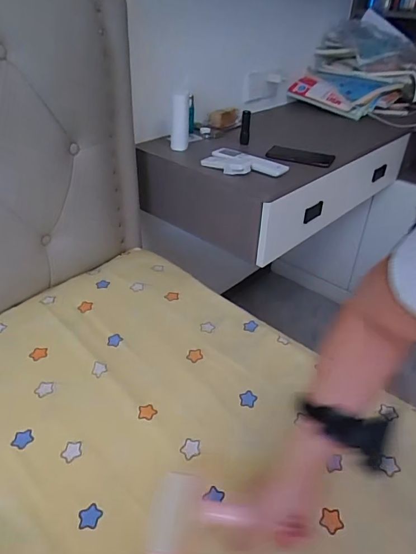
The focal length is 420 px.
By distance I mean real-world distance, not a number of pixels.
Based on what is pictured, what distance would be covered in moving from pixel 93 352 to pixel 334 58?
5.164ft

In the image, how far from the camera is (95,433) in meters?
0.639

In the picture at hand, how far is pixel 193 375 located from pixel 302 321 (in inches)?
46.62

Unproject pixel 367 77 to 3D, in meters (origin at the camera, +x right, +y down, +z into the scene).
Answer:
(0.602, -0.754, 1.576)

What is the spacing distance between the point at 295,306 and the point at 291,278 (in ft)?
0.467

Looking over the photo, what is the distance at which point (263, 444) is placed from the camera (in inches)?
24.58

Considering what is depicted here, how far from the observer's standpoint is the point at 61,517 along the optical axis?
546 millimetres

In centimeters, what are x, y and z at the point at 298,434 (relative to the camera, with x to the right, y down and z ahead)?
(13.6, 23.7, 62.8)

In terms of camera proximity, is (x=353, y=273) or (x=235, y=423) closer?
(x=235, y=423)

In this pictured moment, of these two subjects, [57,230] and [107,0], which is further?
[57,230]

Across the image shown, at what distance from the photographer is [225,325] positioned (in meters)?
0.852

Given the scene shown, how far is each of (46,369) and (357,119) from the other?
1348 millimetres

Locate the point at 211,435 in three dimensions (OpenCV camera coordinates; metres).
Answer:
(0.005, 0.245, 0.643)

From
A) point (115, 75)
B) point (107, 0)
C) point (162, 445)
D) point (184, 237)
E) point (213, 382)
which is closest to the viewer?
point (162, 445)

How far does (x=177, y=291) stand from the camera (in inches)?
37.08

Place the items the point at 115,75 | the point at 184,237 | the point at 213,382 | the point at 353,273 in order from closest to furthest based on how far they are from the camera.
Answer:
the point at 213,382 → the point at 115,75 → the point at 184,237 → the point at 353,273

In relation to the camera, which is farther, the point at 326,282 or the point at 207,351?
the point at 326,282

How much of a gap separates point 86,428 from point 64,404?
6.6cm

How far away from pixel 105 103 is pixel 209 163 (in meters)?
0.269

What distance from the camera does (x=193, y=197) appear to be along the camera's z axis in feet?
3.380

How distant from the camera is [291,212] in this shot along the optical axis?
987 mm

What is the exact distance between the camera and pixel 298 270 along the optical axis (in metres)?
1.907

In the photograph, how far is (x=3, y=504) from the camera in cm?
55.7
